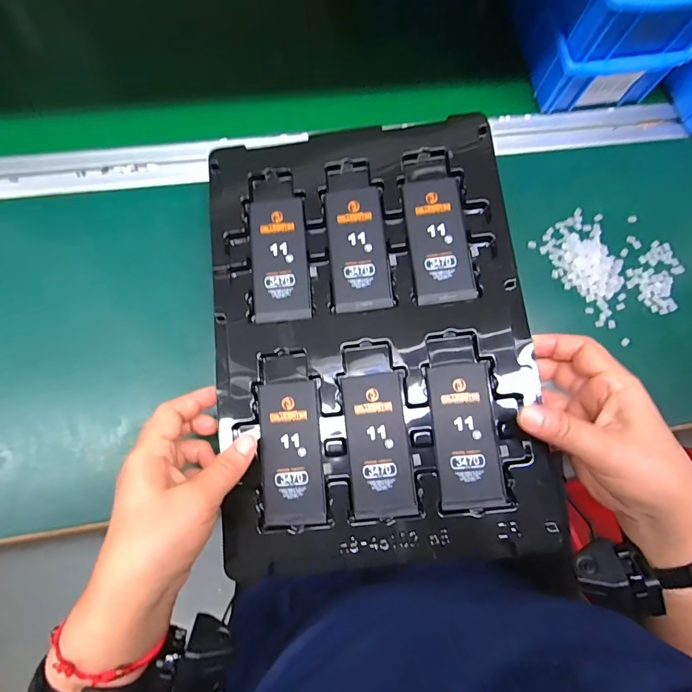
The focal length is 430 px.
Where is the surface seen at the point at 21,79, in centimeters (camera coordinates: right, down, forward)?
(-37.2, -30.4, 51.8)

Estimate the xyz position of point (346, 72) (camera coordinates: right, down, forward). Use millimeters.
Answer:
(1, -383, 627)

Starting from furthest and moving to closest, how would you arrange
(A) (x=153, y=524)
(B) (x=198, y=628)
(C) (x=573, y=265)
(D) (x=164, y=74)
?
1. (D) (x=164, y=74)
2. (C) (x=573, y=265)
3. (B) (x=198, y=628)
4. (A) (x=153, y=524)

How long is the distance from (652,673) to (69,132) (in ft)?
2.488

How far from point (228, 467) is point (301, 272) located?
154 mm

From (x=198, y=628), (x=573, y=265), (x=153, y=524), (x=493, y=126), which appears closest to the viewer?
(x=153, y=524)

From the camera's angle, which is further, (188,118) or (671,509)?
(188,118)

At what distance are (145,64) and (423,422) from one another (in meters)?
0.599

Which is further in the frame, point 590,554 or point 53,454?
point 53,454

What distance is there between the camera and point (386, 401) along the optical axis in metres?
0.308

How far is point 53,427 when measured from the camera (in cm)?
36.1

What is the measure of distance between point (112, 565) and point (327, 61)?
651 millimetres

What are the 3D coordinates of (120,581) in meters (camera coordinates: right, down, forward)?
(-0.118, 0.124, 0.220)

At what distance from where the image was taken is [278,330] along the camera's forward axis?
1.067 feet

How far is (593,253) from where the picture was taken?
42.4cm

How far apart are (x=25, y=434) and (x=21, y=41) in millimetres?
448

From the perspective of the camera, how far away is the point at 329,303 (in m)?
0.327

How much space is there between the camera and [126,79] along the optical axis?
58.7cm

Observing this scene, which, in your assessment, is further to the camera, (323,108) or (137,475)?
(323,108)

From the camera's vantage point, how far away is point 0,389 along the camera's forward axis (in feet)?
1.192

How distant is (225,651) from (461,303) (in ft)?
0.923

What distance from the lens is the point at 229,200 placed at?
0.349 m

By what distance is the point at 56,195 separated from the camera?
0.412m
